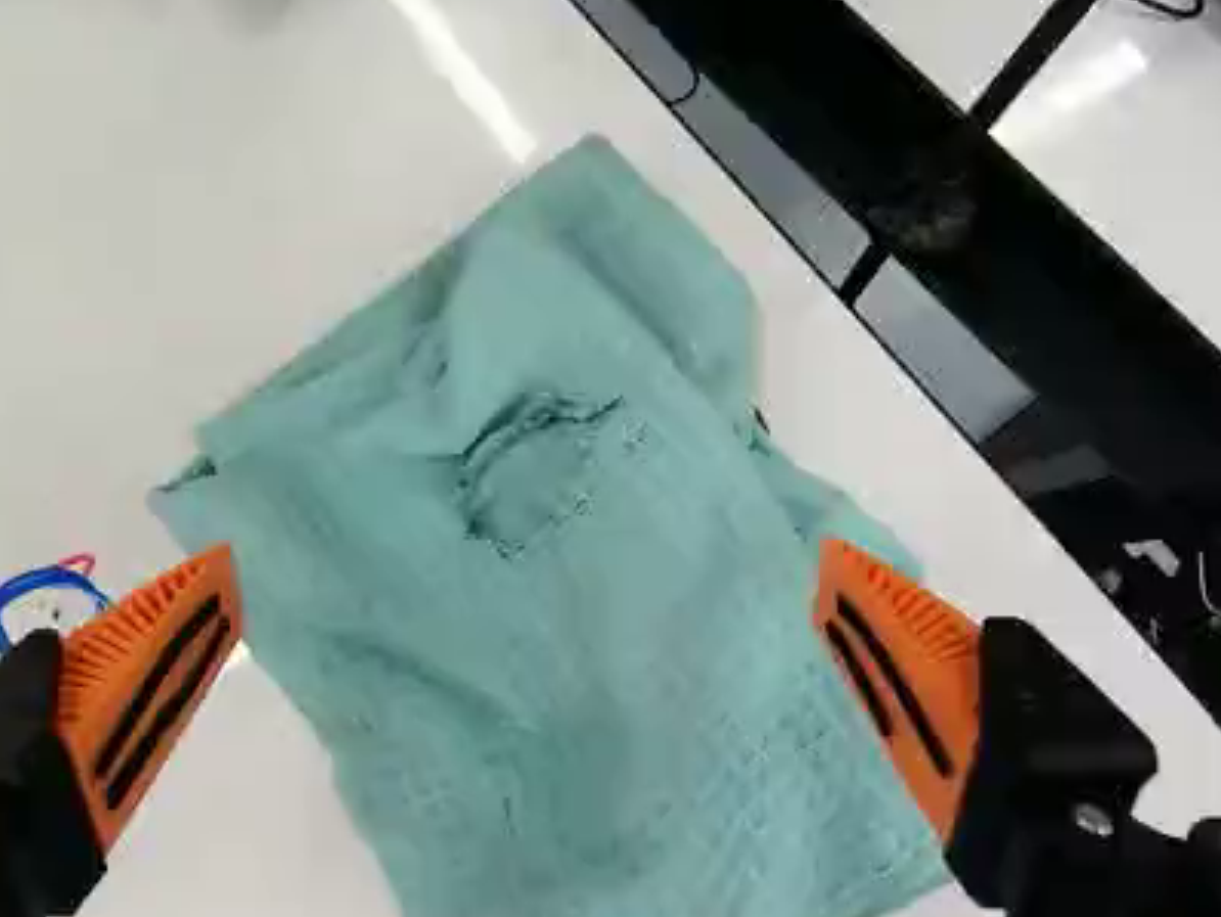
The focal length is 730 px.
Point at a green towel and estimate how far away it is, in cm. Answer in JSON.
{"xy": [593, 771], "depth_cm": 20.7}
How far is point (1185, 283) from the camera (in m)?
0.263
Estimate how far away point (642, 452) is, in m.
0.214
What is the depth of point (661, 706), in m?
0.206
